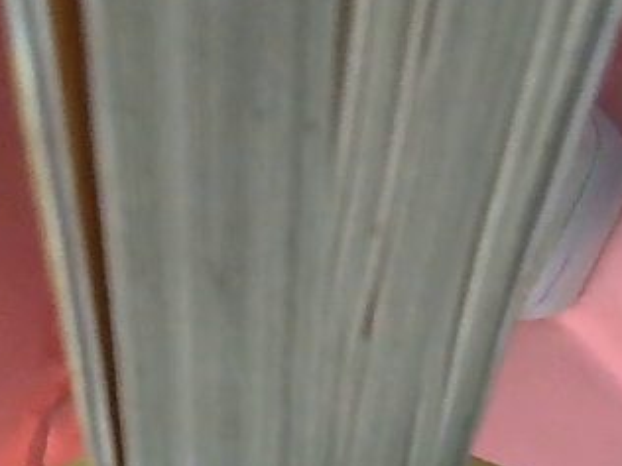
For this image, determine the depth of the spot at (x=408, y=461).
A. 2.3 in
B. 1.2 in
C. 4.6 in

A.

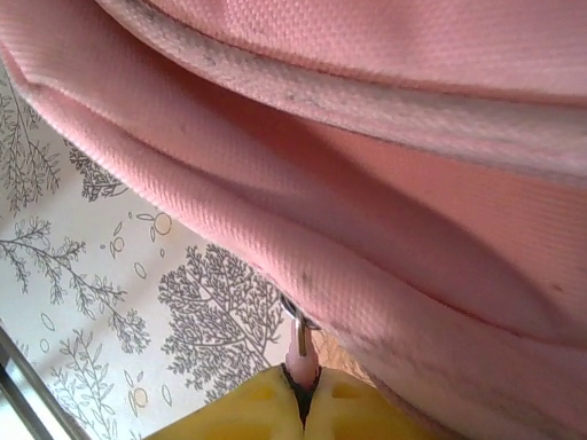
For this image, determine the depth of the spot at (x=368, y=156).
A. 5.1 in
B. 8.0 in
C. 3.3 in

C.

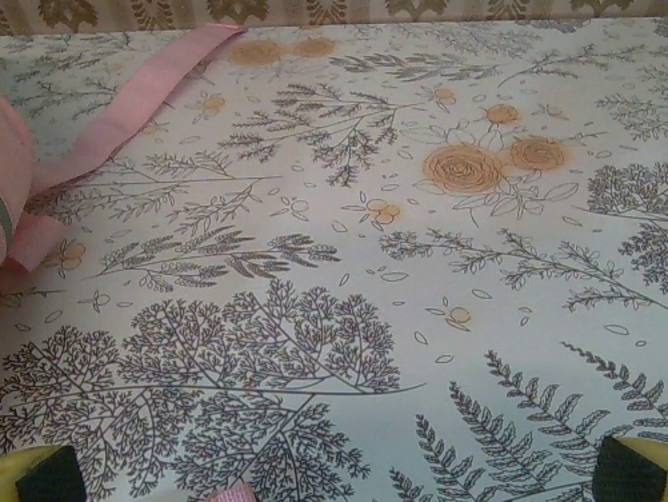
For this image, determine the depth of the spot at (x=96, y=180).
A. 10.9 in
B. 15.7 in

A.

